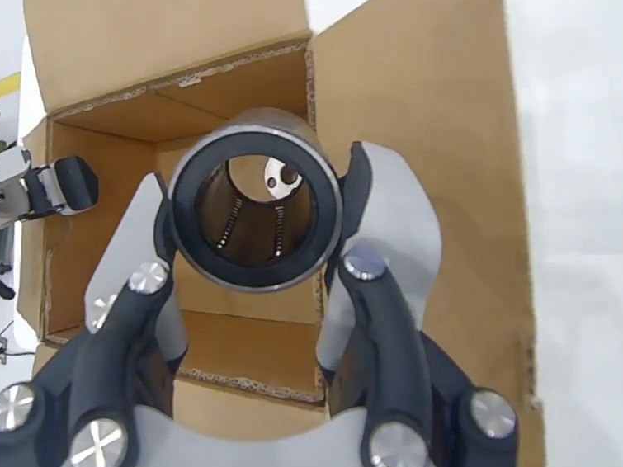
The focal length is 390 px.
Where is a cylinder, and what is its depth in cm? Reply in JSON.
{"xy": [257, 209], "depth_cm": 15.8}
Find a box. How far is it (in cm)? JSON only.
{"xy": [176, 27], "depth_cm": 30.0}
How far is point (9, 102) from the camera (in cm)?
201.7
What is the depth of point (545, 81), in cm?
31.9
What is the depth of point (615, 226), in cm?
28.8
